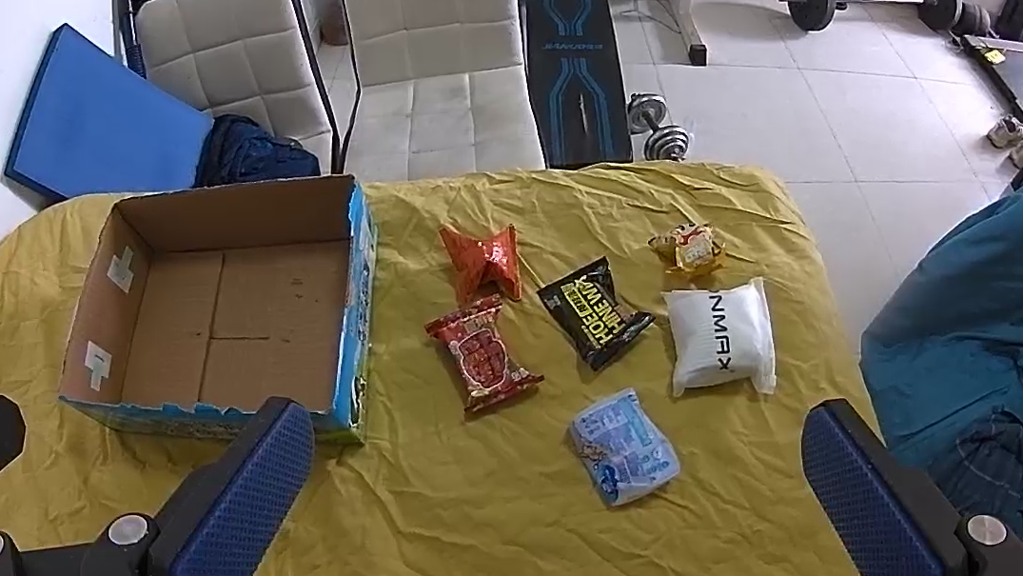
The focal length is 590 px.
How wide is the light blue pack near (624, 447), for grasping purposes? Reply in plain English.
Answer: The light blue pack near (624, 447): about 3.4 in.
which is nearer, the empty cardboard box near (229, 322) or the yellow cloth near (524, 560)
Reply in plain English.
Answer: I'd say the yellow cloth.
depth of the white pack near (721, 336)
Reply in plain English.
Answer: 24.6 in, roughly.
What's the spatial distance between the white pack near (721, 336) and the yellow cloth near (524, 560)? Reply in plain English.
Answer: It comes to 12.7 in.
